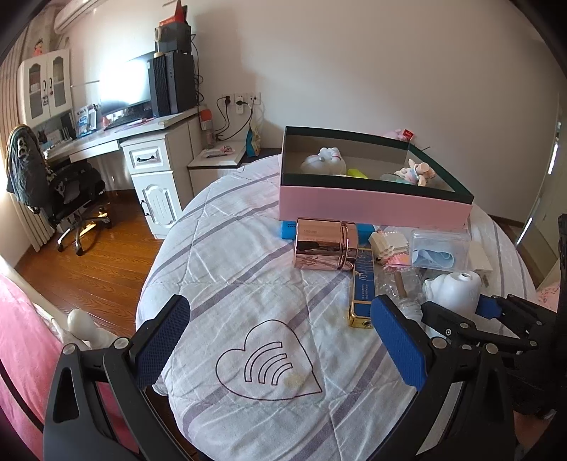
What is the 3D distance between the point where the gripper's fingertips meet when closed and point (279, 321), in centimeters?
3.7

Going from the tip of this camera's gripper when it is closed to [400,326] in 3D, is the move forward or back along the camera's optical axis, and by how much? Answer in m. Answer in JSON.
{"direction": "back", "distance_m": 0.054}

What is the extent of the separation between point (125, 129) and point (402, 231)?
4.108 ft

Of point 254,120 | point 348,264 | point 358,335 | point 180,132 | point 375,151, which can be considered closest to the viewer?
point 358,335

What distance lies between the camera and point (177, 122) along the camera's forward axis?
95.8 cm

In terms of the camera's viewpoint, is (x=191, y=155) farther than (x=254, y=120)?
No

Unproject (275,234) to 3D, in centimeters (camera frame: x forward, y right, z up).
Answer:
(22.8, -0.3, -0.1)

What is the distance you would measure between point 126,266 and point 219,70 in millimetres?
1347

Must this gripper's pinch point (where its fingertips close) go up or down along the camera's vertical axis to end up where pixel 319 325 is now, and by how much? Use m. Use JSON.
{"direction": "down", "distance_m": 0.034}

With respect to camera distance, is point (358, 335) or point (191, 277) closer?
point (358, 335)

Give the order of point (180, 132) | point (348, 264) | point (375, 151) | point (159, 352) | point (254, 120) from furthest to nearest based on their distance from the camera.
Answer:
point (254, 120) → point (180, 132) → point (375, 151) → point (348, 264) → point (159, 352)

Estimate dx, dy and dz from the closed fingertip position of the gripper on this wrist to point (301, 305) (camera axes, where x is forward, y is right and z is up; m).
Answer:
(0.033, 0.019, -0.021)

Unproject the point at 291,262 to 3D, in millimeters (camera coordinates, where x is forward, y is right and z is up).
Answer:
(199, 12, -27)

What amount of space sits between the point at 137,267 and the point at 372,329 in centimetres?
131.2

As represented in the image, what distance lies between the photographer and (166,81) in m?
0.827

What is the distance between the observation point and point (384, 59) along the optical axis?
925mm

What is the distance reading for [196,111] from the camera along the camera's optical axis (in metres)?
1.099

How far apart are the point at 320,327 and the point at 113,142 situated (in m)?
1.255

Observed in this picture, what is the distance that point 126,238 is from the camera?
1275 mm

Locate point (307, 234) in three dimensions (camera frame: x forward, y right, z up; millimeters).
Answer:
(174, 24, -1)

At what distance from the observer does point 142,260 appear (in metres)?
1.127

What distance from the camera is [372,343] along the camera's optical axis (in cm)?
13.5

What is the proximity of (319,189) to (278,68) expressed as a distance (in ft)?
4.137

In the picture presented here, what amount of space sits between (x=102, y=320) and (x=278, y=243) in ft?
3.834

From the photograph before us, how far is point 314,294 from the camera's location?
6.80 inches

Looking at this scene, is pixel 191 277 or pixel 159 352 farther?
pixel 191 277

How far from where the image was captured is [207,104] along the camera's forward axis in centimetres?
119.7
